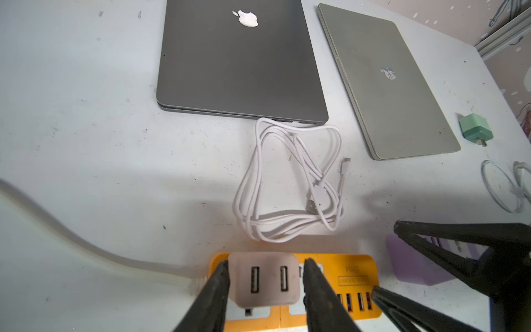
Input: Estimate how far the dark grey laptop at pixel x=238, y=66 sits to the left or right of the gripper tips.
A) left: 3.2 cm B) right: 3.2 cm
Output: A)
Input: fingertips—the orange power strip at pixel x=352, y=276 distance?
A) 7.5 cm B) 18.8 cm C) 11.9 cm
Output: C)
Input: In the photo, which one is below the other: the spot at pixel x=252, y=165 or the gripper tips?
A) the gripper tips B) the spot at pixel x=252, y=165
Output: A)
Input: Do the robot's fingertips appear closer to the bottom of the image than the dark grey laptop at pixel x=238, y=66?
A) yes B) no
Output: A)
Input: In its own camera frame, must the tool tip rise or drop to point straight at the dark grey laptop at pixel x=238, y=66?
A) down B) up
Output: B)
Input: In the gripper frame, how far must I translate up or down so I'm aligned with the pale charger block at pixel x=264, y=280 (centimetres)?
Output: Down: 0.7 cm.
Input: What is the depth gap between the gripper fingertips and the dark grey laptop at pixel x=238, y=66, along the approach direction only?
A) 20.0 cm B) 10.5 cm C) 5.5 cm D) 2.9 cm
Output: A)
